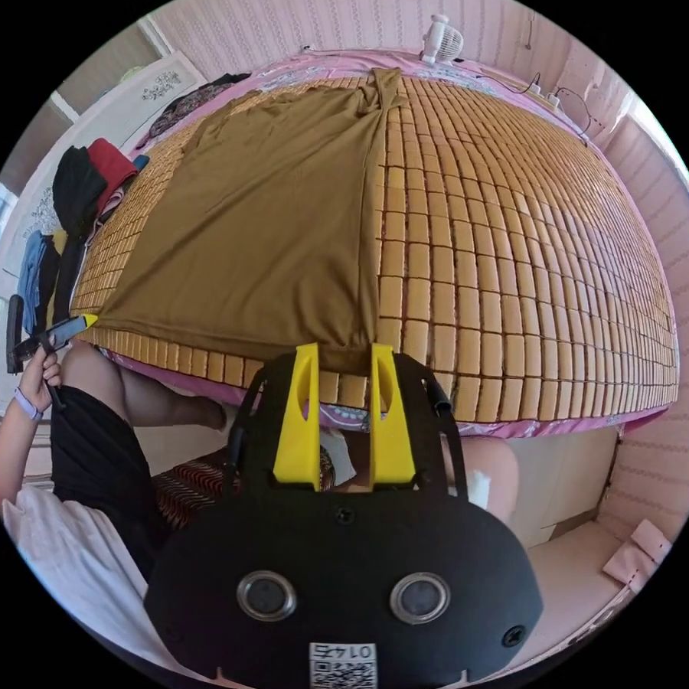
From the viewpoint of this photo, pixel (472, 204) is one hundred eighty-three millimetres away.
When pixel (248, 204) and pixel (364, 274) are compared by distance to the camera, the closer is pixel (364, 274).
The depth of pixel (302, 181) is two hundred eighteen millimetres.
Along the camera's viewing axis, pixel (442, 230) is one hundred eighty-two millimetres out.
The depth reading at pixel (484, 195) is one hundred eighty-four millimetres.
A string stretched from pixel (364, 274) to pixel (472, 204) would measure one hundred fifty-six millimetres.
